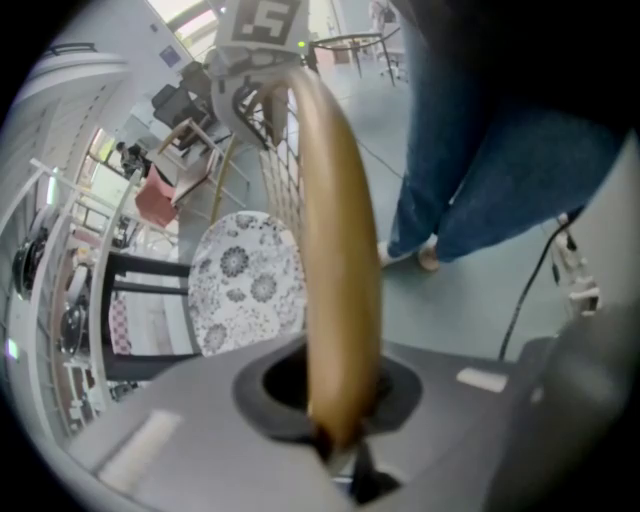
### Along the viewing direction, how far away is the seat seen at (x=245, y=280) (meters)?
0.361 m

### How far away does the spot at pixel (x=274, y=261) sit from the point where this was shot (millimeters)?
348 mm

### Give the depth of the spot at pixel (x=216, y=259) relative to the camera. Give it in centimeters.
38.5 cm

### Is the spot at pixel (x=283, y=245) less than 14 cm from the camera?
no

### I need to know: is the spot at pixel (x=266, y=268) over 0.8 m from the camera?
no

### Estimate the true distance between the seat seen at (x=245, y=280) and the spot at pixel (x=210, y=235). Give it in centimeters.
18.7 cm

